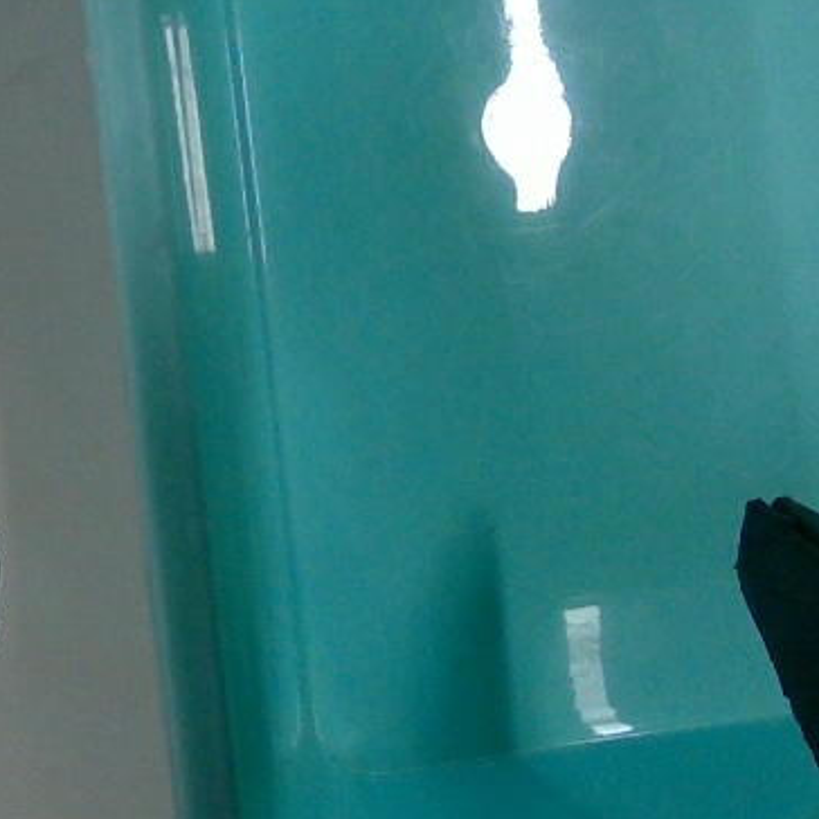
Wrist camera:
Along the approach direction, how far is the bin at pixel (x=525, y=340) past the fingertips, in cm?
Around 6.1 centimetres to go.
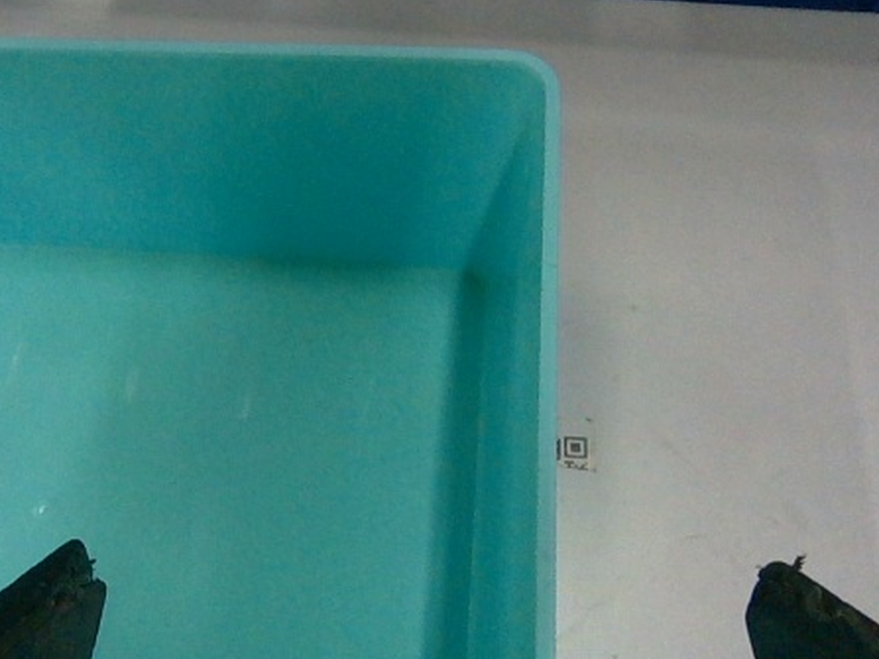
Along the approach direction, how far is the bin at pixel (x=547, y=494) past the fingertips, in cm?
Around 5.4 centimetres to go.
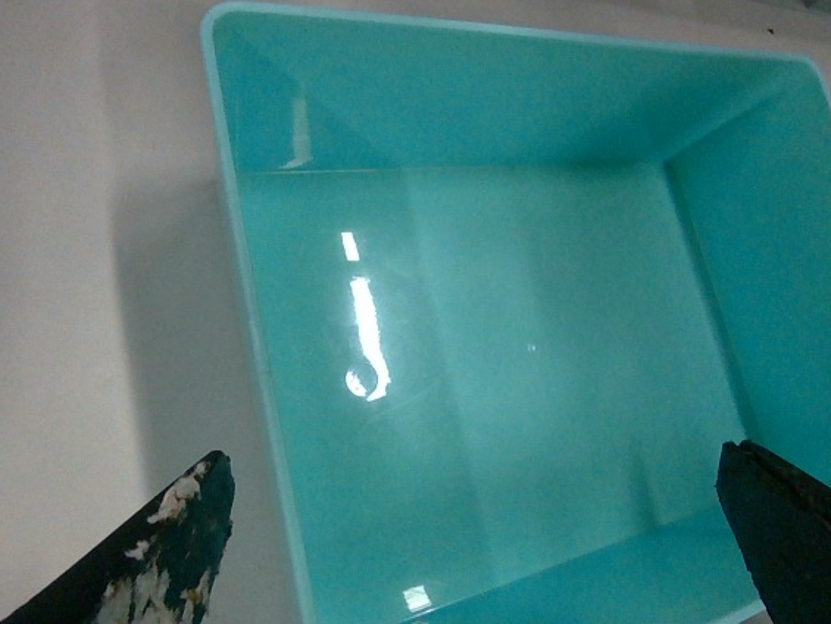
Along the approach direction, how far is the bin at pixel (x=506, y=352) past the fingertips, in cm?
Around 19.0 centimetres to go.
